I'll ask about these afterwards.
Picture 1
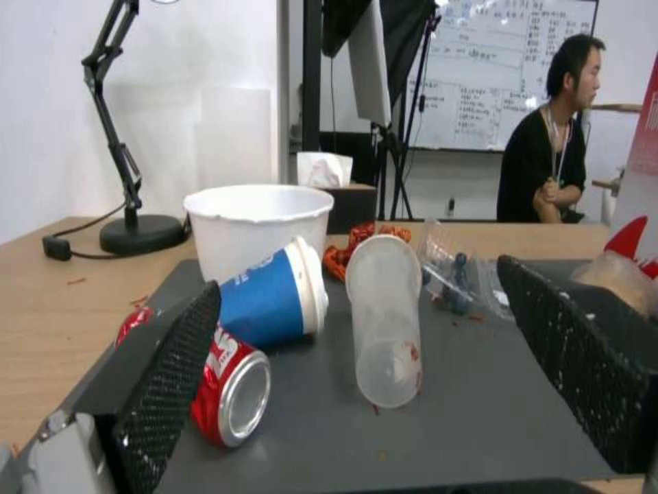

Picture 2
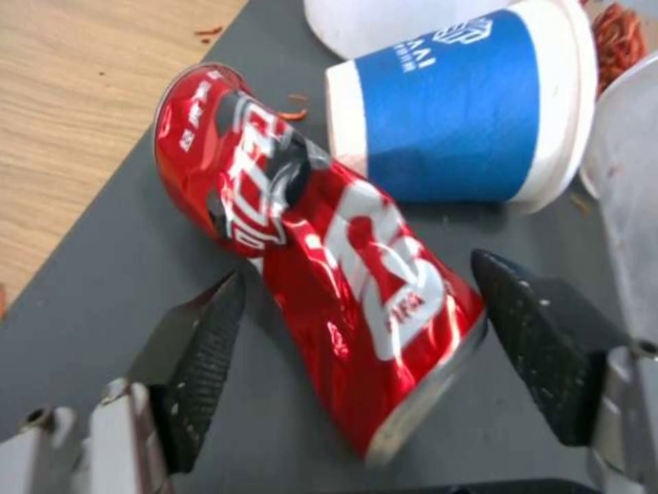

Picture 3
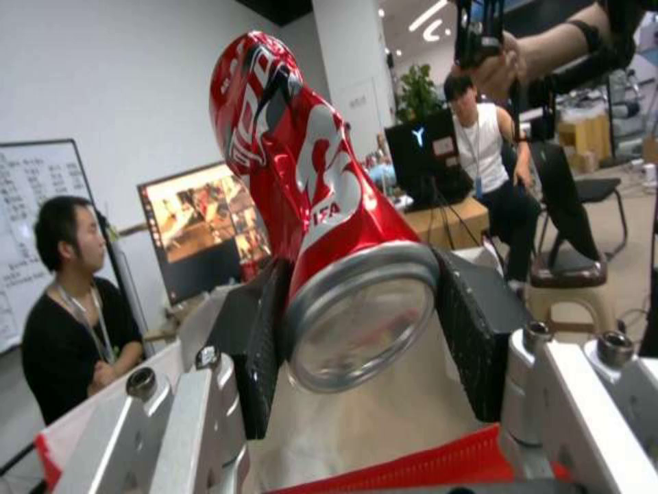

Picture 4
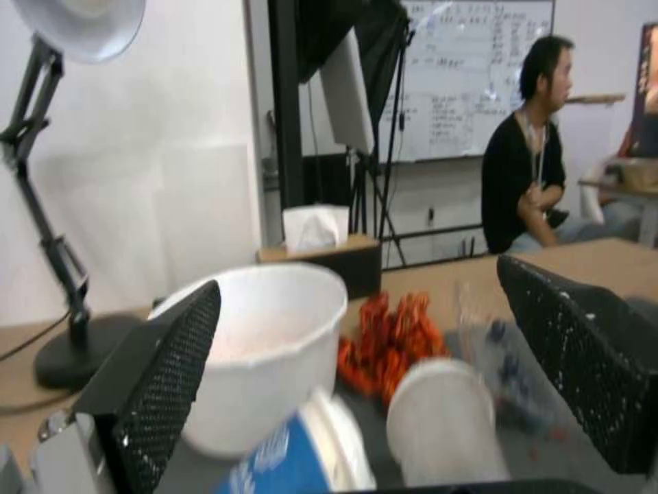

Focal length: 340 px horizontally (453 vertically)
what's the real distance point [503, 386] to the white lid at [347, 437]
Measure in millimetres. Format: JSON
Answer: {"estimate_mm": 232}
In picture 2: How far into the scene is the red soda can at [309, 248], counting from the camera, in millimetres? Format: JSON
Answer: {"estimate_mm": 112}
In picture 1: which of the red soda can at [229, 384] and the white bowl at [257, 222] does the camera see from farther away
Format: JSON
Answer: {"estimate": "white bowl"}
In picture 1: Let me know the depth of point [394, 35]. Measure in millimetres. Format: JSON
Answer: {"estimate_mm": 1290}
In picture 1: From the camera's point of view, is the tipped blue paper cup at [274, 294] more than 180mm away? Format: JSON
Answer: {"estimate": true}
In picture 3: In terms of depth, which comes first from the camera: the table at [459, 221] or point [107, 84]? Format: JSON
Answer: {"estimate": "table at [459, 221]"}
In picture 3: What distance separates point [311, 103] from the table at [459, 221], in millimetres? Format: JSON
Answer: {"estimate_mm": 1565}
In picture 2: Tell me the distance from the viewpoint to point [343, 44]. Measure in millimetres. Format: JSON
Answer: {"estimate_mm": 270}
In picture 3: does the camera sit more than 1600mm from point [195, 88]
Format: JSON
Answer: {"estimate": true}
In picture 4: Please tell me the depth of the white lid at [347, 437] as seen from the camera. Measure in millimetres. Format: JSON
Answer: {"estimate_mm": 231}
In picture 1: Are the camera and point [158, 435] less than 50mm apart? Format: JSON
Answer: {"estimate": false}
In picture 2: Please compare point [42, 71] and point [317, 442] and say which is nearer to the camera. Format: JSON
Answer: {"estimate": "point [317, 442]"}
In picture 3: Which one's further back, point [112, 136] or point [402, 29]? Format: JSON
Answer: {"estimate": "point [402, 29]"}
